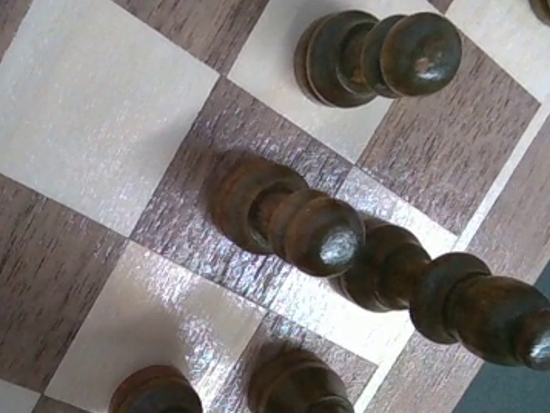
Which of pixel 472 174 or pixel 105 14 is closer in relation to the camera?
pixel 105 14

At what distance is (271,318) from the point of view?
0.112 metres

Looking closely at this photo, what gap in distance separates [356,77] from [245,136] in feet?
0.066

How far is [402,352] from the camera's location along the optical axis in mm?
127

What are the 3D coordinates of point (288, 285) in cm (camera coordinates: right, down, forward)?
(0.2, 1.5, 11.2)

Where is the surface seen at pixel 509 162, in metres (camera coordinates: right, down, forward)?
(0.046, -0.008, 0.128)

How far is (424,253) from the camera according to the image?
105 mm

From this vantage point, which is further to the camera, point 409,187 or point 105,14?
point 409,187

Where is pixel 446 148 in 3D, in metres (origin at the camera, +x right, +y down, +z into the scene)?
(0.032, -0.011, 0.120)

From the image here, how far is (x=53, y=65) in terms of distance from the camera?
0.286 feet

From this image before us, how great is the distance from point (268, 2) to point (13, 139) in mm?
46

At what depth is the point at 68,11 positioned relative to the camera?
8.7cm

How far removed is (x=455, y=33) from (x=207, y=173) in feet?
0.138

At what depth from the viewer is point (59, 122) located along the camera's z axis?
8.9 centimetres

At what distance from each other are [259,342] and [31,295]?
4.3 cm

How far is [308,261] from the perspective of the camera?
8.3cm

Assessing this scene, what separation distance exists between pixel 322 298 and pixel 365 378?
0.073ft

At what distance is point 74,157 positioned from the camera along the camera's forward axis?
3.58 inches

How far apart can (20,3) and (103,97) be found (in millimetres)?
17

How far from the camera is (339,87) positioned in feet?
0.321

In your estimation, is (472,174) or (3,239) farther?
(472,174)
